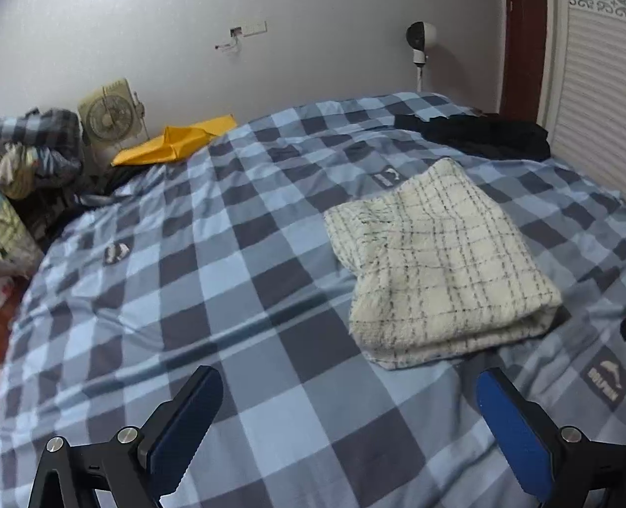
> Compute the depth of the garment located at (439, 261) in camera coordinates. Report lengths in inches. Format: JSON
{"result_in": 13.9}
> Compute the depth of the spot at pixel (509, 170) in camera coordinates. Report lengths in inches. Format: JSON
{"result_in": 24.6}
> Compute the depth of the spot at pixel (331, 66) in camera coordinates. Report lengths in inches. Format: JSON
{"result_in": 75.2}
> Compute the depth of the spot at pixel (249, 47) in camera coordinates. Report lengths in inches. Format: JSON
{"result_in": 65.5}
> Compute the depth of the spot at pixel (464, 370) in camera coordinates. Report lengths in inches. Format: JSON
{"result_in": 11.8}
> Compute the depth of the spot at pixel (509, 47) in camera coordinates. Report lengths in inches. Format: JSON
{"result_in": 78.4}
